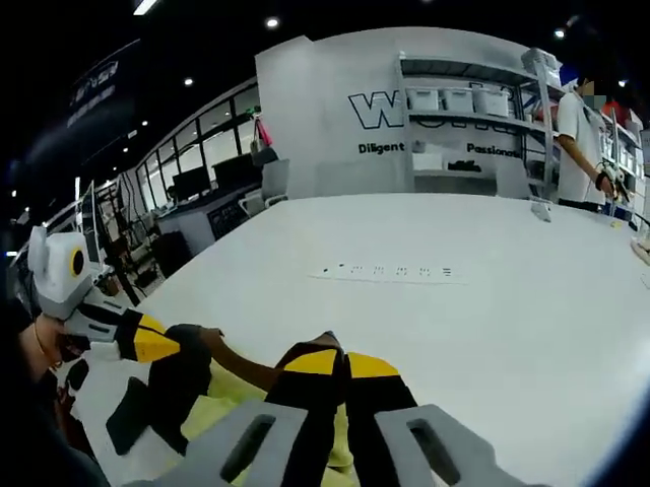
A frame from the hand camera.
Between the white power strip at <391, 272> and the surface at <329, 212>, the lens is nearest to the white power strip at <391, 272>.
The camera sees the surface at <449, 285> at a depth of 31.8 cm.
By my estimate, the surface at <365, 378> is 7.9 cm from the camera.
